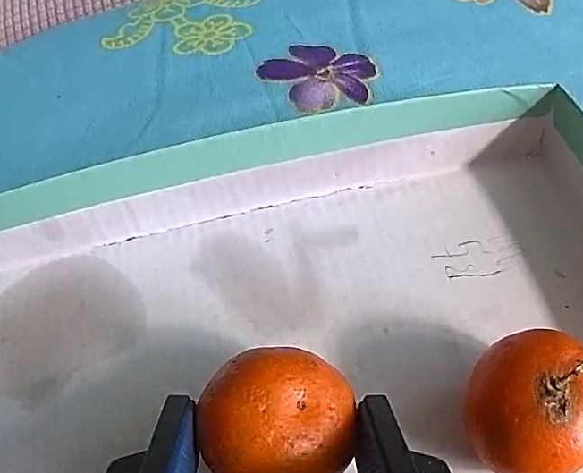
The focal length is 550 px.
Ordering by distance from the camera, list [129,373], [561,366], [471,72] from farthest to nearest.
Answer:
[471,72] > [129,373] > [561,366]

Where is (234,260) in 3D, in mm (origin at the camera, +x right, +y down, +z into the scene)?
(-17, 7, 165)

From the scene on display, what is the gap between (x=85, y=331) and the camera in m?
0.154

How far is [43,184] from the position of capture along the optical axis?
155 mm

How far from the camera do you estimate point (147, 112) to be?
0.213 m

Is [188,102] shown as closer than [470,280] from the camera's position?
No

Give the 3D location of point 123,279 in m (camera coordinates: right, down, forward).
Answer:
(-0.052, 0.013, 0.165)

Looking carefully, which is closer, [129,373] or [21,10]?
[129,373]

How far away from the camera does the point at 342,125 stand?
161 mm

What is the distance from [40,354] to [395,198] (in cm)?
12.1

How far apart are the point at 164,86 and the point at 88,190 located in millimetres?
81

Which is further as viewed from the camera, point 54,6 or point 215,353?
point 54,6

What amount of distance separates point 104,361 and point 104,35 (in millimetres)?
182

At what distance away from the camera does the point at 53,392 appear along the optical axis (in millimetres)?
143

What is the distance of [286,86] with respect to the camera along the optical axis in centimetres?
21.4

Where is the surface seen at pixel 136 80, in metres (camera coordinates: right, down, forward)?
(-0.068, -0.070, 0.228)

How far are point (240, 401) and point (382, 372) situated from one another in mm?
47

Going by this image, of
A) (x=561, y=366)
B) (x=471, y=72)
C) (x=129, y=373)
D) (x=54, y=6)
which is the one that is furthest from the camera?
(x=54, y=6)

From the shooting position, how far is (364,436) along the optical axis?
0.343 feet

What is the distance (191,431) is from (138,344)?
5.0cm

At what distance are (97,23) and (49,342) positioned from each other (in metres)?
0.188

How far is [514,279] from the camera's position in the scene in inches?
5.97

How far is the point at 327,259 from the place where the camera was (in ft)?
0.532
